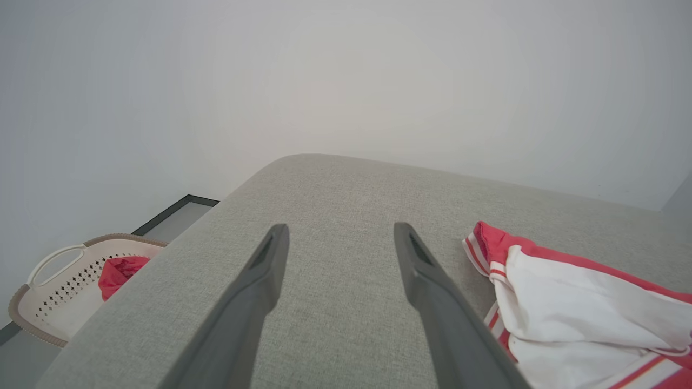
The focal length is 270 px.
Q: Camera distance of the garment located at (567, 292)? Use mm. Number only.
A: 202
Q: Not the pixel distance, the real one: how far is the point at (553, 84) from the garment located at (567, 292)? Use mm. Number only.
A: 510
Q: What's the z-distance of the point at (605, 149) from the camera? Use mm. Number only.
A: 566
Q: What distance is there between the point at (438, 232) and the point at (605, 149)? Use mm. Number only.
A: 547
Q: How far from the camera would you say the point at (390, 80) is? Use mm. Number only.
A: 615
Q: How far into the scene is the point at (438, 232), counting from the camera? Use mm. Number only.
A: 312
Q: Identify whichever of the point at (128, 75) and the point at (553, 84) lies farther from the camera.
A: point at (128, 75)
